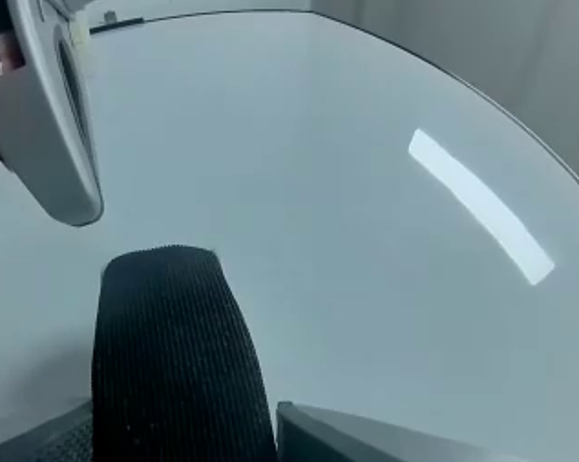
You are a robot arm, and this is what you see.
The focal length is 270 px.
The point at (156, 437) vs the point at (274, 225), which is nearer the lens?
point at (156, 437)
depth of the point at (209, 139)
[centimeters]
22.9
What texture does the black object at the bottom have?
It is covered in fine parallel ridges.
Hey, which is nearer the camera, the point at (360, 291) or the black ribbed grip near (183, 397)?
black ribbed grip near (183, 397)
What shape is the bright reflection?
It is a long, slightly curved strip.
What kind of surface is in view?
A smooth, glossy white surface
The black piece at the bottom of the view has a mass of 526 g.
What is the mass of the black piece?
526 g
The point at (274, 225) is how far from the black ribbed grip near (183, 397) (centimeters)?
11.5
